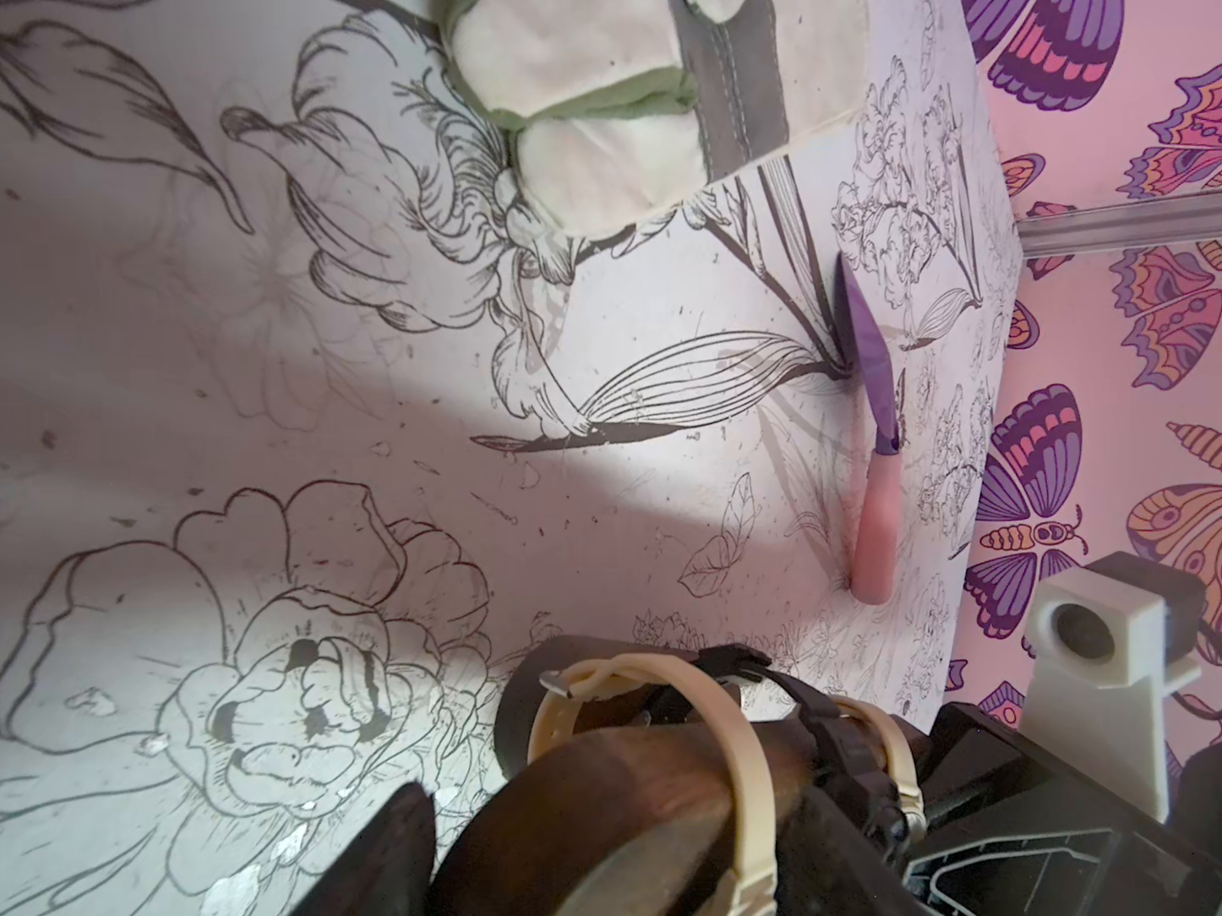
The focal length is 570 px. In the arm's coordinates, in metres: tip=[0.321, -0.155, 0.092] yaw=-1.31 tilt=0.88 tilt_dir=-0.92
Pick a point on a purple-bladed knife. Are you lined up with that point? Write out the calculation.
Purple-bladed knife: pixel (882, 498)
Going straight down, the gripper lands at: (544, 771)
Offset right in the image ~ 0.311 m
Offset up in the image ~ 0.005 m
Image right, in the arm's axes = (cos(yaw), sin(yaw)) = (cos(-1.31), sin(-1.31)) = (0.258, -0.966)
Image up, in the arm's axes = (-sin(yaw), cos(yaw)) = (0.966, 0.258)
Move = offset right * image right + offset up * image up = 0.311 * (0.258, -0.966) + 0.005 * (0.966, 0.258) = (0.085, -0.299) m
Goal = tip + move = (0.321, -0.155) + (0.085, -0.299) = (0.406, -0.454) m
Distance to move = sqrt(0.085**2 + (-0.299)**2) = 0.311 m
Lined up (within 0.02 m)? 0.311 >= 0.02, so no
